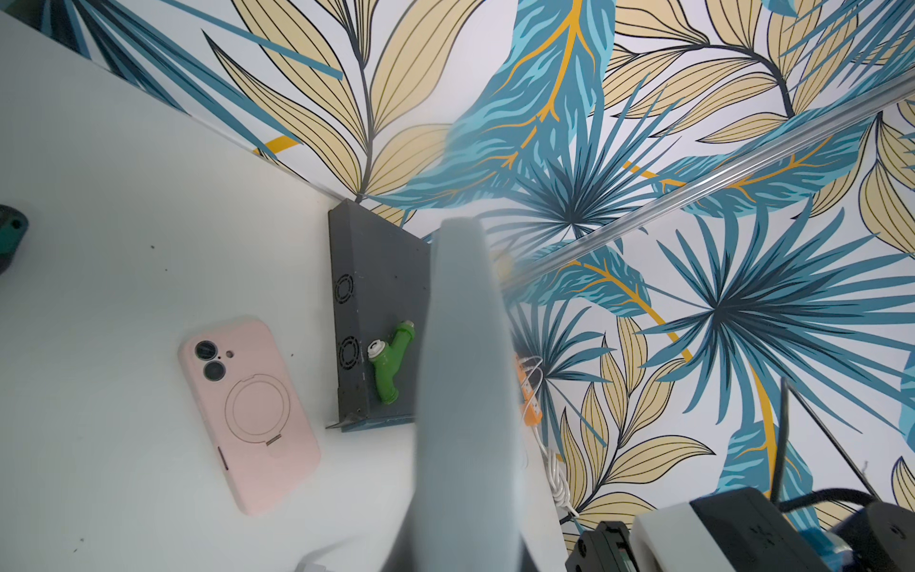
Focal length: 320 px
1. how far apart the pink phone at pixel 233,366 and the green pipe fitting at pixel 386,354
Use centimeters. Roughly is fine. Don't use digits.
Fifteen centimetres
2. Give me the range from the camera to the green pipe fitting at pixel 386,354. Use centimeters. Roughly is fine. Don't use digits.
Thirty-seven centimetres
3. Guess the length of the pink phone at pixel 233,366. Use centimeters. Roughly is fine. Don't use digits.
Fifteen centimetres
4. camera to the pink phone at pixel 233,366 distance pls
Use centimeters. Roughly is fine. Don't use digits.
Twenty-nine centimetres
